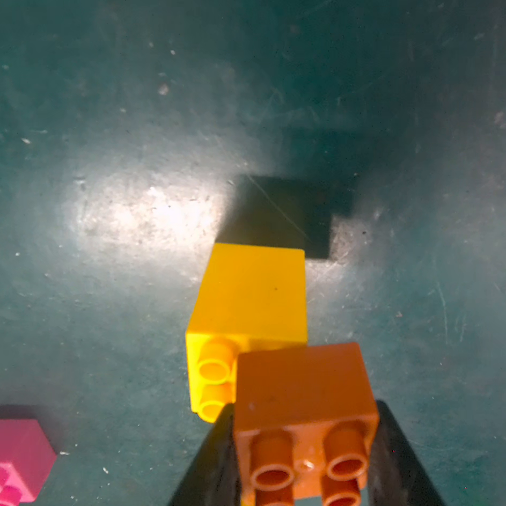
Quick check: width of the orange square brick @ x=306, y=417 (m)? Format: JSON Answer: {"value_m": 0.029}
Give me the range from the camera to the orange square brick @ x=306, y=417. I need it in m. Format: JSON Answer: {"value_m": 0.072}
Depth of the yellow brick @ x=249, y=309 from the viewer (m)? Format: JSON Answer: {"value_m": 0.101}
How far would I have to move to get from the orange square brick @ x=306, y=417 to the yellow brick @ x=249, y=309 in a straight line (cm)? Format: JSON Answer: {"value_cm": 3.5}
